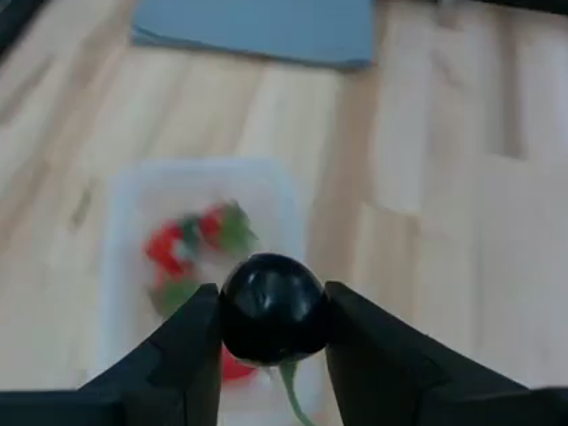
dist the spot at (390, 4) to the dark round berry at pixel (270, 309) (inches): 19
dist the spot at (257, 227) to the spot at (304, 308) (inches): 10
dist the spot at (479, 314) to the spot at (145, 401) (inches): 13
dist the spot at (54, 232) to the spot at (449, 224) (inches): 12
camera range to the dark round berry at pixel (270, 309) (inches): 4
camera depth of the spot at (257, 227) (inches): 13
